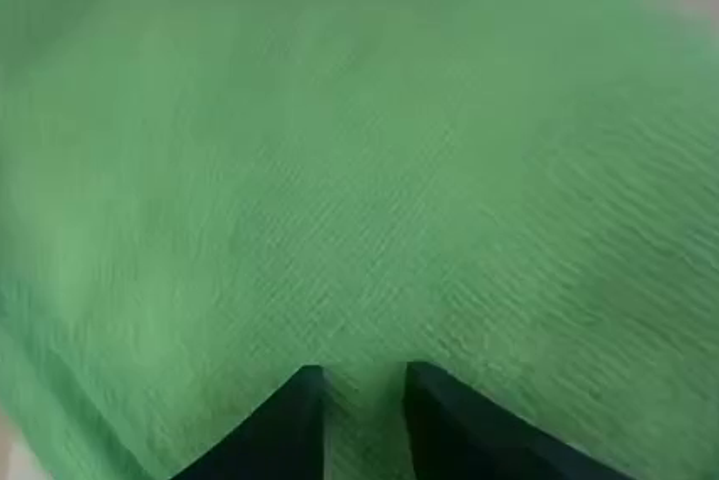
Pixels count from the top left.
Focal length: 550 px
Right now, the green cloth at pixel <360, 426> is 0.7 centimeters from the gripper tips.
